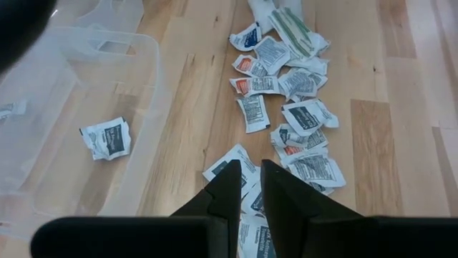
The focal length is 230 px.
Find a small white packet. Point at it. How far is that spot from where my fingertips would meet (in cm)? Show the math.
Where the fingertips would meet: pixel (252, 171), depth ≈ 11.0 cm
Small white packet: pixel (252, 104), depth ≈ 27.9 cm
Forward = object depth − fingertip depth = 27.9 − 11.0 = 16.9 cm
Right of the fingertips ≈ 1.6 cm
Down from the fingertips ≈ -5.1 cm
Straight-line distance = √(forward² + right² + down²) = √(16.9² + 1.6² + (-5.1)²) = 17.7 cm
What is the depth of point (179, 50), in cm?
33.0
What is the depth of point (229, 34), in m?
0.338
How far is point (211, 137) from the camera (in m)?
0.273
